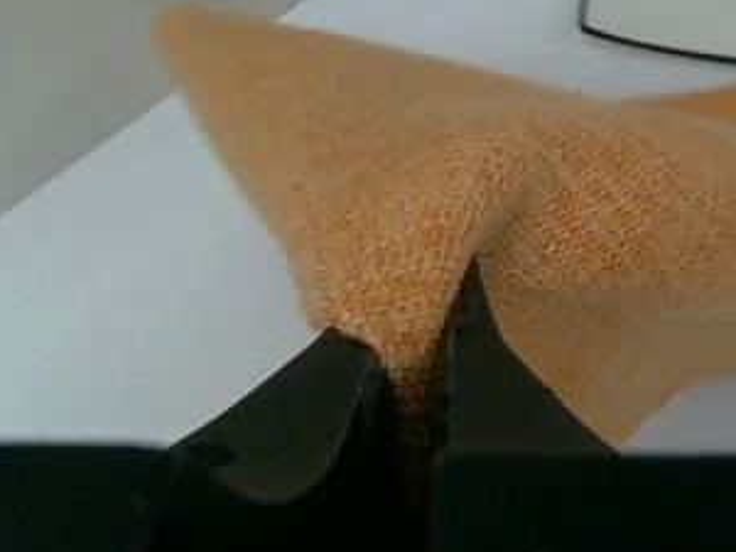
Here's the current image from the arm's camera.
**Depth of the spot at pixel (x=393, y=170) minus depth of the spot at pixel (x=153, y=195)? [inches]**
-18.3 in

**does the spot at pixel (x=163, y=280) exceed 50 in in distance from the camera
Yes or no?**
No

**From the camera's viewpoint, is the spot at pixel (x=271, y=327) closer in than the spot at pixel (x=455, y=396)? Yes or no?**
No

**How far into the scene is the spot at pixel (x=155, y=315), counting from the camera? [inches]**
22.7 in

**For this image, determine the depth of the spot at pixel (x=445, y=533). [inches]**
1.3 in

